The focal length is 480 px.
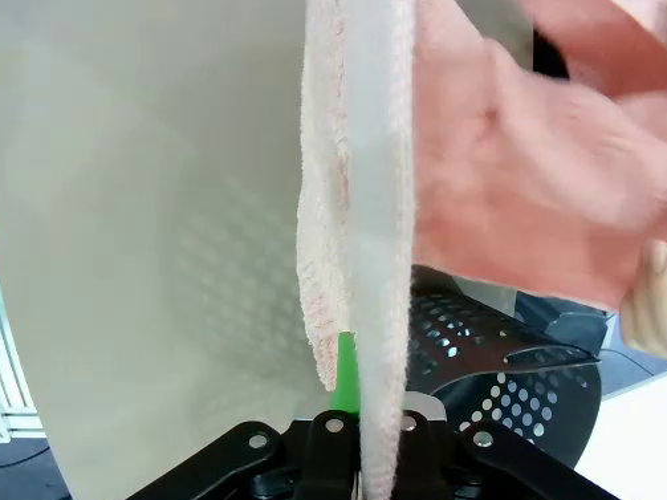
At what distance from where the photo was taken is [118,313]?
0.463 m

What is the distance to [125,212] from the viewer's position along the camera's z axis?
0.437m

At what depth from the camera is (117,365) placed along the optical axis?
0.478m

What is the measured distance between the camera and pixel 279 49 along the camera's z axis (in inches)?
16.80

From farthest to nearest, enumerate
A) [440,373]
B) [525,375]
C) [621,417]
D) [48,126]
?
[621,417] > [525,375] > [48,126] > [440,373]

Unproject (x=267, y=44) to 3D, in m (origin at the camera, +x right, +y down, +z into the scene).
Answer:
(-0.064, -0.194, 0.423)

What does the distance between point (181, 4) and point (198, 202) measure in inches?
7.57

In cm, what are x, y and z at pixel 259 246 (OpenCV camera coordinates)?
(-7.5, -0.4, 47.9)

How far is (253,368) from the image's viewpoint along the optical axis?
0.517 m

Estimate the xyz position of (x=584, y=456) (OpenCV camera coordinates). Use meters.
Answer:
(0.462, 0.387, 0.746)

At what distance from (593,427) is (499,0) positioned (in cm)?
47.0

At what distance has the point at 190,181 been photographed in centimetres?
44.4

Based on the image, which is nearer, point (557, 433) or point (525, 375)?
point (557, 433)

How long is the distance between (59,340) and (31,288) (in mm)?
64

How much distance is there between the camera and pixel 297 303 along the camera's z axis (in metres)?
0.506

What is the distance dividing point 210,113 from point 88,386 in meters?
0.328

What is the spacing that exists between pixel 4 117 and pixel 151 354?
0.958 feet

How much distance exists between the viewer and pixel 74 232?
429mm

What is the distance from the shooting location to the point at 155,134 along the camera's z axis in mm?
423

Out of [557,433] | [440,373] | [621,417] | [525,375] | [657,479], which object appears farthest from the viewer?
[657,479]

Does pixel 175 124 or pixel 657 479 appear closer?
pixel 175 124

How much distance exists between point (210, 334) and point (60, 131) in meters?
0.259
